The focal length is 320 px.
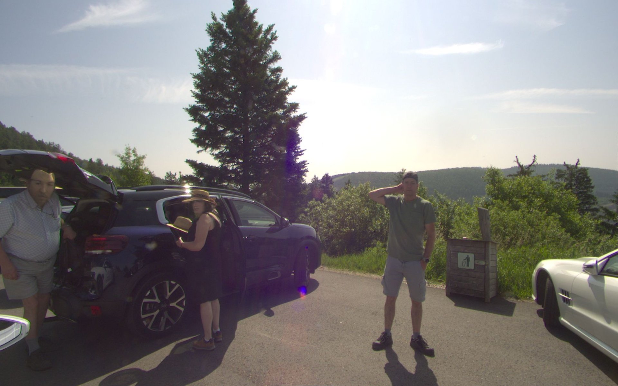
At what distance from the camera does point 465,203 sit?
16159 millimetres

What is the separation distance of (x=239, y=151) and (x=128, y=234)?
1179 cm

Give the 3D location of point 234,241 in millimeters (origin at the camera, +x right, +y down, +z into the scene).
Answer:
(-849, 467, 3576)

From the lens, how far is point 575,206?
1332 centimetres

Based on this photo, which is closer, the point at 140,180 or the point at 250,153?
the point at 250,153

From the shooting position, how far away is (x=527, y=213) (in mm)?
11936

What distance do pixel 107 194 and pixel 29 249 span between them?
37.0 inches

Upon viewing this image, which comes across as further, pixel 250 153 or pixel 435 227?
pixel 250 153

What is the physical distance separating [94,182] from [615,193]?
116 ft

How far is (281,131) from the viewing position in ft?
46.4

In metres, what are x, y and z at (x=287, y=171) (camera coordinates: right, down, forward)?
(-1.02, -1.24, 14.78)

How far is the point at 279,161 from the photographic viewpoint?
45.6 ft

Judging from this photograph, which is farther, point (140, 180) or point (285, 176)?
point (140, 180)

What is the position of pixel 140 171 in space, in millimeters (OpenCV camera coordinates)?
(-9549, -1474, 17871)

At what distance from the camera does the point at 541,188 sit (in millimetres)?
14647

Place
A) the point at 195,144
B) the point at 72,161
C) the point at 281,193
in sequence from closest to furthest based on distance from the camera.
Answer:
1. the point at 72,161
2. the point at 281,193
3. the point at 195,144

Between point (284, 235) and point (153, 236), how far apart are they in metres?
2.27

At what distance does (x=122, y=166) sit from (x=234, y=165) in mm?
6658

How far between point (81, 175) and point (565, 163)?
207ft

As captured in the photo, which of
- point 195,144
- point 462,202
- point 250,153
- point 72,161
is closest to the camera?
point 72,161

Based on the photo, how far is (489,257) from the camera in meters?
4.99

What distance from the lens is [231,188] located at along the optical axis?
17.5 m

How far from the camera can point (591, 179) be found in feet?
157
